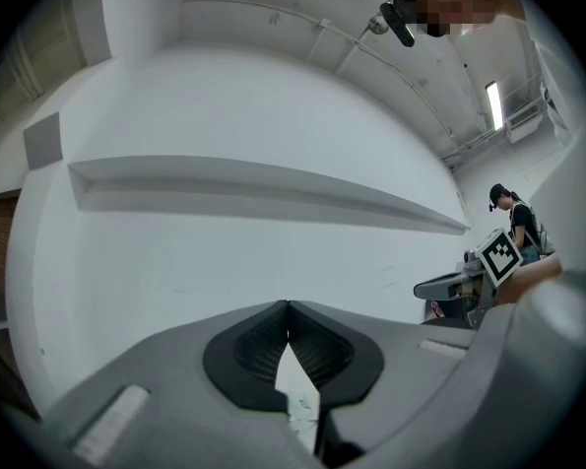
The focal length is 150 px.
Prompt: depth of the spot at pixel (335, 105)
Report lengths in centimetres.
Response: 85.9

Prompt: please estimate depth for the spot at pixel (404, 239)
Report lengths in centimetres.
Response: 102.0

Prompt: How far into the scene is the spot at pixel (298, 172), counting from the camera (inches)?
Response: 22.8

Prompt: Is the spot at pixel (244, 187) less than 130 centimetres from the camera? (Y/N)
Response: Y.

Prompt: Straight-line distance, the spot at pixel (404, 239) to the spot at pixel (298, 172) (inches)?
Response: 39.4

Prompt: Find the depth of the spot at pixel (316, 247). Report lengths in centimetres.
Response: 69.7

